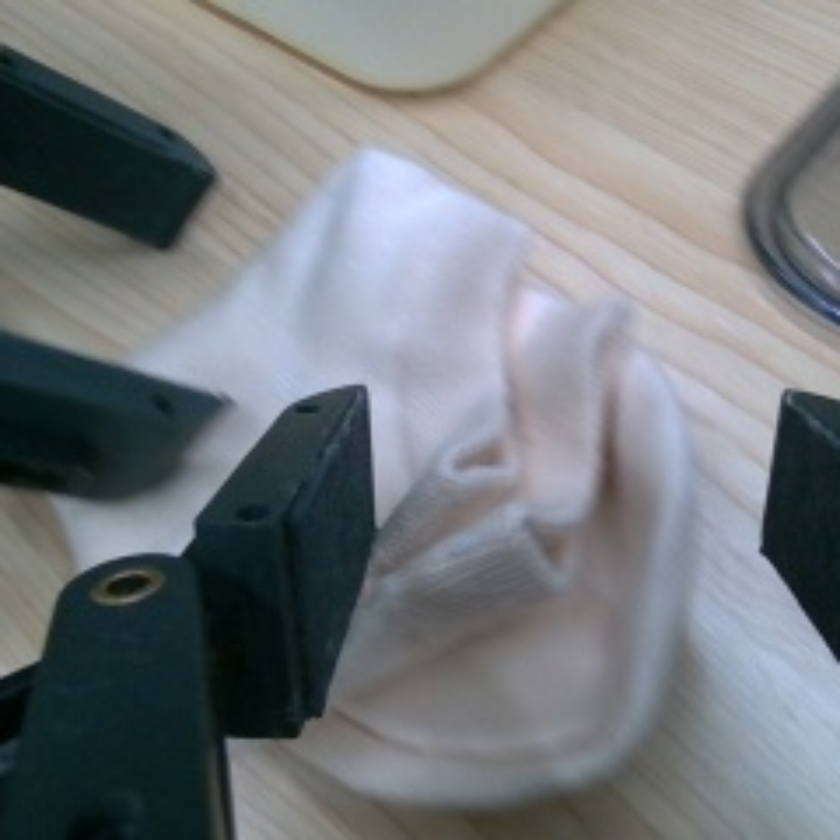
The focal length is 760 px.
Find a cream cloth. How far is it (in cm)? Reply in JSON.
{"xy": [512, 638], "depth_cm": 12.0}
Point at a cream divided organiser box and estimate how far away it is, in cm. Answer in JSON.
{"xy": [404, 43], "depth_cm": 17.8}
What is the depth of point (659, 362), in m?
0.148
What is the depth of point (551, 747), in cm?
11.3
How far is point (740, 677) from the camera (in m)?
0.119
